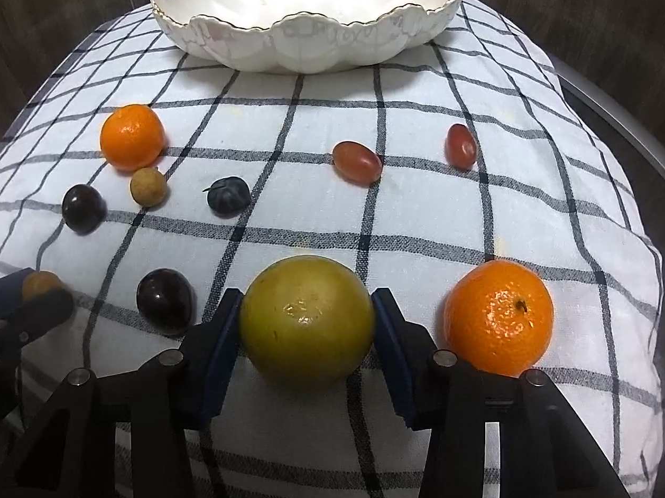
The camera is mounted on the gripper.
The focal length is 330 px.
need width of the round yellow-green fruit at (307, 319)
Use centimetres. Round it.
Around 4 cm, I'd say.
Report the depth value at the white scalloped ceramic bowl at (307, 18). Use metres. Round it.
Close to 0.15 m.
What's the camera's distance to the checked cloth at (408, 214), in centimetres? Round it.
Roughly 16 cm from the viewpoint.
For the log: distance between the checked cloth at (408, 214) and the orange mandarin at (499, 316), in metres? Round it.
~0.07 m
